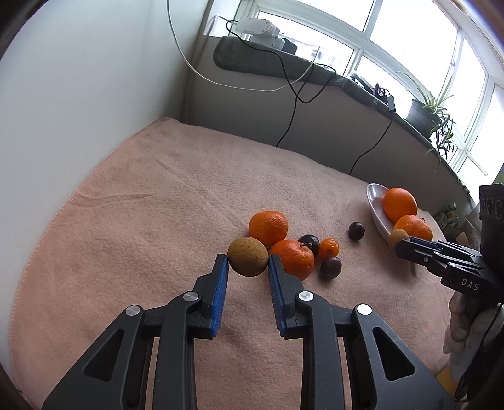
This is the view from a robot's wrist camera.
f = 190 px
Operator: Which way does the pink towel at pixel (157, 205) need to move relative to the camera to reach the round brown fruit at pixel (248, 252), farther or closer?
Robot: closer
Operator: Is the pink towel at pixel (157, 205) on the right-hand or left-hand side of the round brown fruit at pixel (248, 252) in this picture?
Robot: left
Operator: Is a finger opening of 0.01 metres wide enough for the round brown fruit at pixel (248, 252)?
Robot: no
